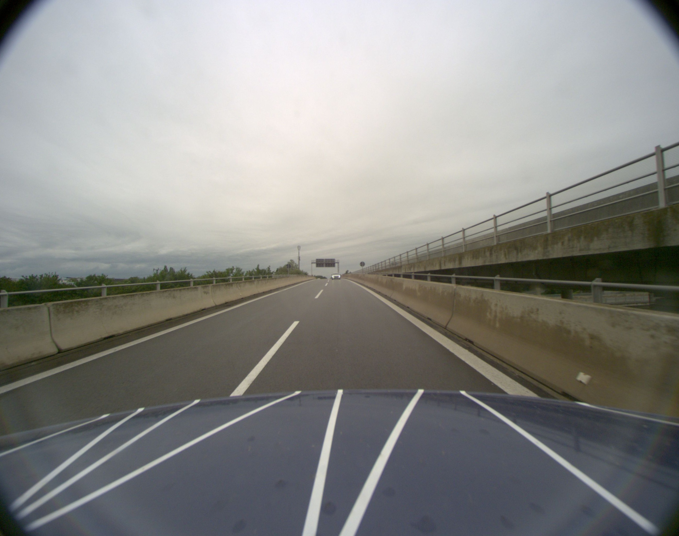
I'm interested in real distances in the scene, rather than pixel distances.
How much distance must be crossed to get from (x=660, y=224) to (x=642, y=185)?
891 millimetres

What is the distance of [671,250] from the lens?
4026 millimetres

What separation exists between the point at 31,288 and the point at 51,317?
181 feet

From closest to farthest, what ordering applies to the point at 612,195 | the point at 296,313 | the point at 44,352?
the point at 44,352 < the point at 612,195 < the point at 296,313

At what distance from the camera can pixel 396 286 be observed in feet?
35.6

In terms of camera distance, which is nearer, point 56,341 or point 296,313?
point 56,341

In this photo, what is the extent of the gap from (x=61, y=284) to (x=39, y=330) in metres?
56.4

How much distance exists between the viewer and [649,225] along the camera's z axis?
4.30 meters

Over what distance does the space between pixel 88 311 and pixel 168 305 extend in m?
2.54

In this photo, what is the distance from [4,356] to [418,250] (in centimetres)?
1864

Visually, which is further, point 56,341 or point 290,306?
point 290,306

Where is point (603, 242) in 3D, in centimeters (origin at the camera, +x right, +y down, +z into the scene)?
(557, -61, 506)

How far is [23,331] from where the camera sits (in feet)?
14.3

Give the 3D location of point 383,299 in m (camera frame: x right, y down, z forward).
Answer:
(2.26, 1.52, 12.56)

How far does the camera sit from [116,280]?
4326 cm

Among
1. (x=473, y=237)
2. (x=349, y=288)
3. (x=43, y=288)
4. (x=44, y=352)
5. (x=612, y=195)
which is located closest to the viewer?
(x=44, y=352)

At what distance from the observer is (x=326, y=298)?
13.8 meters

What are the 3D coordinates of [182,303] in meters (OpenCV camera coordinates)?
(-5.81, 1.23, 8.79)

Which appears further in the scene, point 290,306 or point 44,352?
point 290,306

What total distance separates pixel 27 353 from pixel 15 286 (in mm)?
57187

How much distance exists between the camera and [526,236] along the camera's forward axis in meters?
9.12

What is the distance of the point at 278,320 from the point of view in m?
8.19

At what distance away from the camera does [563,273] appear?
381 inches
